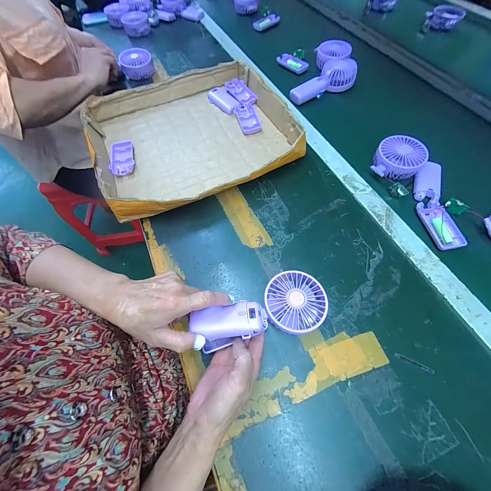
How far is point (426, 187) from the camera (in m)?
0.381
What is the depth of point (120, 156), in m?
0.469
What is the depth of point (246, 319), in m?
0.278
